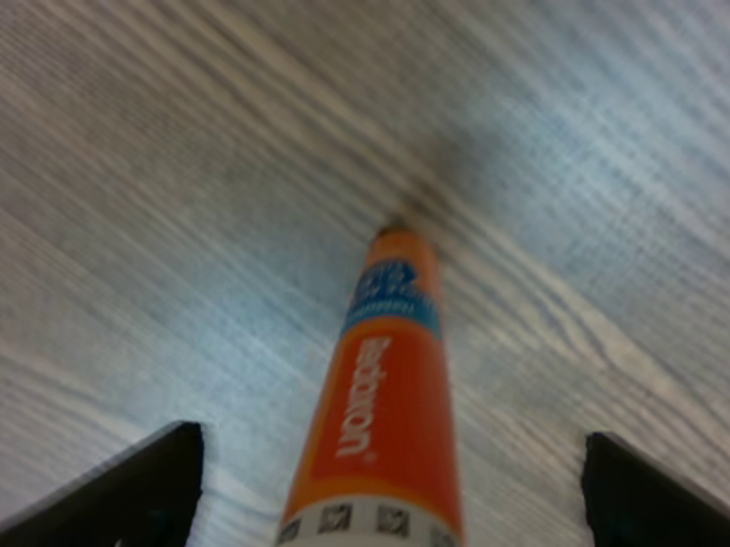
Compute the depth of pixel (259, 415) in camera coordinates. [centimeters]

21.2 cm.

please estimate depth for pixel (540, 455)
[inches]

8.0 in.

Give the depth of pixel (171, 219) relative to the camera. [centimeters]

18.5 cm.

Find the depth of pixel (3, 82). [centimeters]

17.5 cm.

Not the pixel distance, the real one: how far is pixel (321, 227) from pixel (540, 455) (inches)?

5.2 in.

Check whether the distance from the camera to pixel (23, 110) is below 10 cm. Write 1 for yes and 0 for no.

0

